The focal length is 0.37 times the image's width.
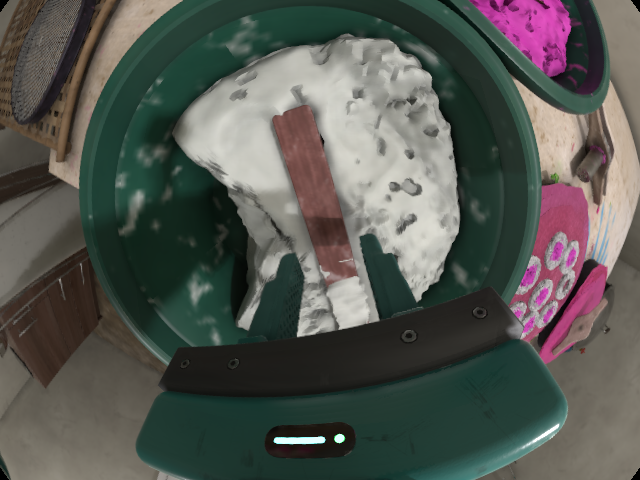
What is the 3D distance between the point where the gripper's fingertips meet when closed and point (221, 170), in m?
0.11

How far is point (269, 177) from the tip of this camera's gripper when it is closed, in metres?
0.08

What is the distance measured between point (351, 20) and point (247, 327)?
0.28 meters

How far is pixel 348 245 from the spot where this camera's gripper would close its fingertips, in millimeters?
31

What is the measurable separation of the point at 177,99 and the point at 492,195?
260 mm

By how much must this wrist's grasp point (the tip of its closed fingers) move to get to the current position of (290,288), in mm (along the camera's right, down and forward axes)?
(-22, 14, -31)

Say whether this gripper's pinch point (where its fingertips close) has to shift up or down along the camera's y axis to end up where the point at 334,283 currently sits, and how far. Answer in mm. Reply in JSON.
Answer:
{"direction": "down", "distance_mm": 25}

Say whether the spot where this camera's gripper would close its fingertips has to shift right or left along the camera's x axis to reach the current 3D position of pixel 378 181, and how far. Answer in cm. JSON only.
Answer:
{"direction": "right", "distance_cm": 3.7}

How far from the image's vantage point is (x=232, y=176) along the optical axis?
169 millimetres

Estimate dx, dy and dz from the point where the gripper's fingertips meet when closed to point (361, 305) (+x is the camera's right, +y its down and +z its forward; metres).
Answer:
(0.029, 0.045, 0.044)

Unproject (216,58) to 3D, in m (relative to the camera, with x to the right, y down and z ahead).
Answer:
(-0.075, -0.131, 0.124)

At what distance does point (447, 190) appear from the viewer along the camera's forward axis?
7.11 inches

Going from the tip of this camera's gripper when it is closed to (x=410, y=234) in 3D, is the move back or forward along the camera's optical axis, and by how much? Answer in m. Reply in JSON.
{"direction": "forward", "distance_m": 0.035}

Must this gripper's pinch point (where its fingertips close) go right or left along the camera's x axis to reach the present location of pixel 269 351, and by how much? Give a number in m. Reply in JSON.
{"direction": "left", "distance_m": 0.022}

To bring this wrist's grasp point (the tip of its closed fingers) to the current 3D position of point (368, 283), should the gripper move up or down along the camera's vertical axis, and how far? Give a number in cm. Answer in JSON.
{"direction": "down", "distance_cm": 2.7}

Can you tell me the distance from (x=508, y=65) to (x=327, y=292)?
0.740 feet

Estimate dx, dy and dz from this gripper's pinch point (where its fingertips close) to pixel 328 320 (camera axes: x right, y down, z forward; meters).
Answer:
(0.001, 0.065, 0.062)

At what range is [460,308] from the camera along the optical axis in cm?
5.5

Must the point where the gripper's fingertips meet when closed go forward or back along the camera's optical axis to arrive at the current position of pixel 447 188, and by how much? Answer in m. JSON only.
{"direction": "forward", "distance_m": 0.028}

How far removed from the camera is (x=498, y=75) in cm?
9.0
